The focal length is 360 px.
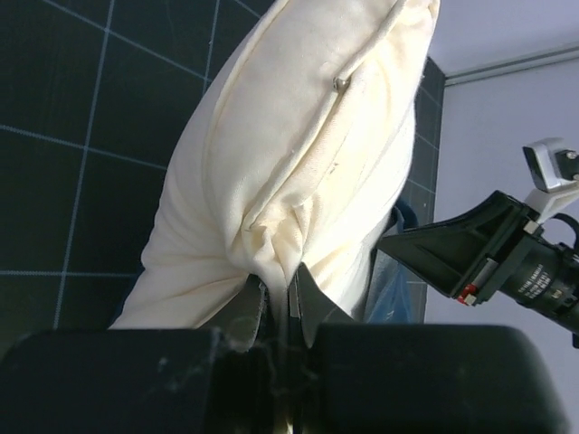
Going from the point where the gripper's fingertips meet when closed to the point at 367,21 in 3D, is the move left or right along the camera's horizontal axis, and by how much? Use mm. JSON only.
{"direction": "right", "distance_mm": 32}

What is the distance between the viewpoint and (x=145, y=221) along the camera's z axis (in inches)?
13.58

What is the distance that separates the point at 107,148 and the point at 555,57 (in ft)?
3.040

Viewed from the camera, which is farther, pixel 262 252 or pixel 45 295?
pixel 45 295

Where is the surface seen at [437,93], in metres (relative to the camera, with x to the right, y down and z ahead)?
(0.360, -0.307, 0.864)

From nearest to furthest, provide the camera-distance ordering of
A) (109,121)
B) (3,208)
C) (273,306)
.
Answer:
(273,306), (3,208), (109,121)

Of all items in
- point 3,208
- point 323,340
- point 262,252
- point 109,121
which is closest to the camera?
point 323,340

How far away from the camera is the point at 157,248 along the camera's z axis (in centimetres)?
14.4

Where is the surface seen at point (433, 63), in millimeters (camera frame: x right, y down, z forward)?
(344, -372, 844)

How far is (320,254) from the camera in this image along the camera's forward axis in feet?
0.486

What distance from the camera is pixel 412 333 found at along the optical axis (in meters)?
0.034

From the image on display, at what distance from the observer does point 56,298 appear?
0.956 feet

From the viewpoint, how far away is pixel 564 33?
2.385 ft

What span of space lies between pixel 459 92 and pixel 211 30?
29.70 inches

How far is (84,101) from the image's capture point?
11.89 inches

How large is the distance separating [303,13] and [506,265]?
25.8 cm

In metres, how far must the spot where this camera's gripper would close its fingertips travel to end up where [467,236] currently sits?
0.216

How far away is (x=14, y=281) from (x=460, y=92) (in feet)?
3.255

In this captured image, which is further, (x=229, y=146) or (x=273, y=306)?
(x=229, y=146)

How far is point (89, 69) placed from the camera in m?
0.304

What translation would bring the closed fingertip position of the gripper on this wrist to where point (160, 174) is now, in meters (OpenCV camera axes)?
(-0.126, -0.063, 0.205)

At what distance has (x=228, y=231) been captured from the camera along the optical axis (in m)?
0.115

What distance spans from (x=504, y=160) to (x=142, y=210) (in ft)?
2.691

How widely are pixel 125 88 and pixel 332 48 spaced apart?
27.0 cm

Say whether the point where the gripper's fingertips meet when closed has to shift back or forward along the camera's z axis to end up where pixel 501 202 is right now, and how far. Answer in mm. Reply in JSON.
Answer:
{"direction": "forward", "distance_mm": 148}

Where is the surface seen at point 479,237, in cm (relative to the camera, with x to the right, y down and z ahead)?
(15.9, 1.5, 29.7)

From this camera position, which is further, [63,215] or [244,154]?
[63,215]
